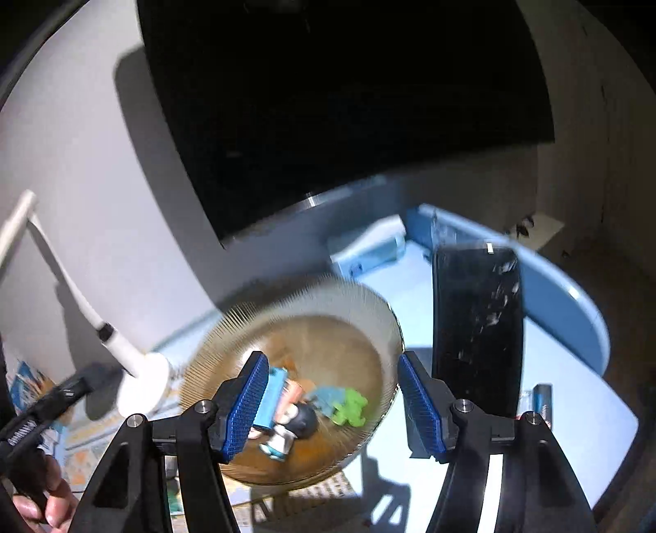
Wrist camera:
**Can you see whether point [451, 207] or point [504, 290] is farther from the camera? Answer in a sentence.**
Point [451, 207], it's more distant.

**From the camera, how far is point [266, 146]? A rough figure will do. Answer in a sentence.**
It's 27 cm away.

**What is the distance between the camera and point [427, 474]? A rough figure will do. Answer in a sentence.**
It's roughly 18 cm from the lens.

**How long would a straight line from point [427, 474] to point [538, 352] be? A rough figure will do. Tell me briefly.**
About 20 cm.

**Of the two, point [342, 382] and point [511, 313], which is closest to the camera? Answer in a sentence.**
Point [511, 313] is in front.

